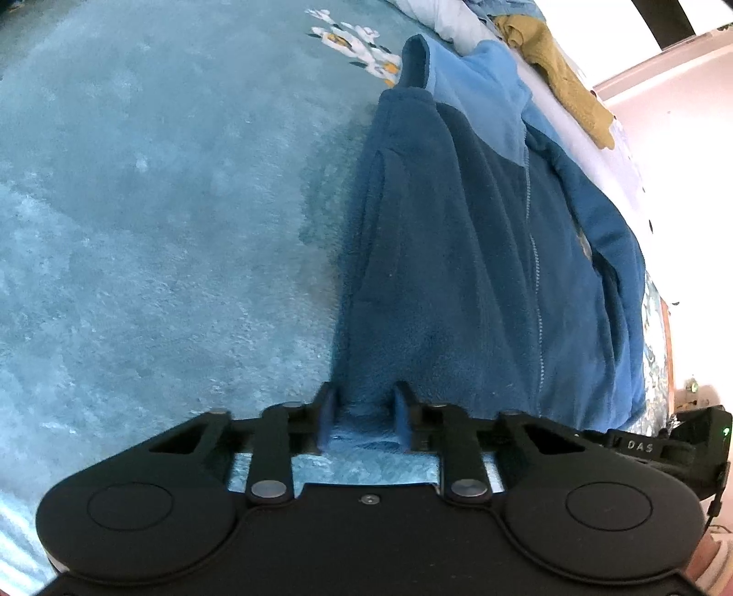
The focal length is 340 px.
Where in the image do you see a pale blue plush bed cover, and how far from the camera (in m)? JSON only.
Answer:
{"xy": [146, 220], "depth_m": 0.136}

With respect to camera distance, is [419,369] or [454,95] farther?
[454,95]

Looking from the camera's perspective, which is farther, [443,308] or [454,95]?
[454,95]

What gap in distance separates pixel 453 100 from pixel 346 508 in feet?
1.050

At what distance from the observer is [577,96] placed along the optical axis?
0.450 meters

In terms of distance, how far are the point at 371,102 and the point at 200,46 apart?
0.147 meters

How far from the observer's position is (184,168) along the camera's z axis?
0.500 ft

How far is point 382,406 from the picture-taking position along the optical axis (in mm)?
145

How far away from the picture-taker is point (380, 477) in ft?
0.546

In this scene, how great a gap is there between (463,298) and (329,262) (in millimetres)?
76

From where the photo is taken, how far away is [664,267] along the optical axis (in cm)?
68.1

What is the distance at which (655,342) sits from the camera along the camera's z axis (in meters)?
0.623

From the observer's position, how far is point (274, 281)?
0.550ft

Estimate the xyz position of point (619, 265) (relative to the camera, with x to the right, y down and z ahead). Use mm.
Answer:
(332, -55, 370)

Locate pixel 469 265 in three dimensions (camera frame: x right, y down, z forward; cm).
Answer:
(5.5, -2.3, 18.9)

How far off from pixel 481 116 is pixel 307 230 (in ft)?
0.766

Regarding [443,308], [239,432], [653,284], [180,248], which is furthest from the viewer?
[653,284]

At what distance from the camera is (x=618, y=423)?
34.7cm
